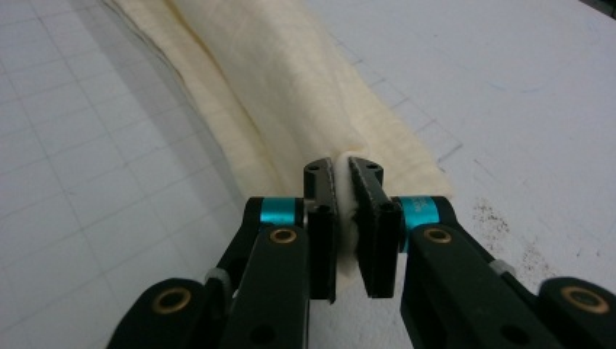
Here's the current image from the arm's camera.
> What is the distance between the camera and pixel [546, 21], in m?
0.266 meters
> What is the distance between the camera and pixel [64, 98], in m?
0.146 meters
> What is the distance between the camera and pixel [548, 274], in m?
0.132 meters
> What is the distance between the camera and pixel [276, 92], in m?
0.115 meters
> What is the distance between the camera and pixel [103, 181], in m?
0.126 meters
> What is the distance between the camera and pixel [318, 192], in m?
0.080 meters
